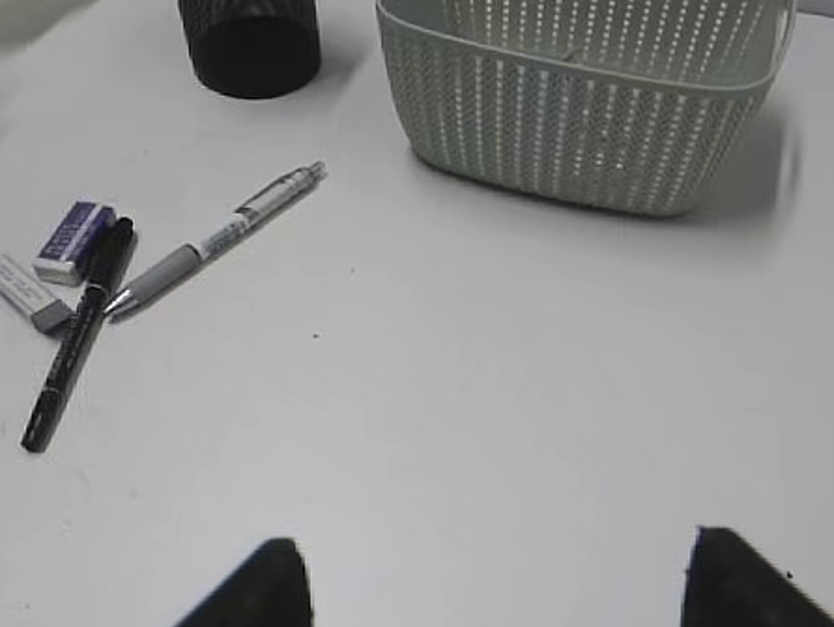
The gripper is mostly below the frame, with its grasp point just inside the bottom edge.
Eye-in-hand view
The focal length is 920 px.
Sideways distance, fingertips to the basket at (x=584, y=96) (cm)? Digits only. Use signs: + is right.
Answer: 4.5
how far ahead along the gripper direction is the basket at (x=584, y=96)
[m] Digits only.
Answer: 0.355
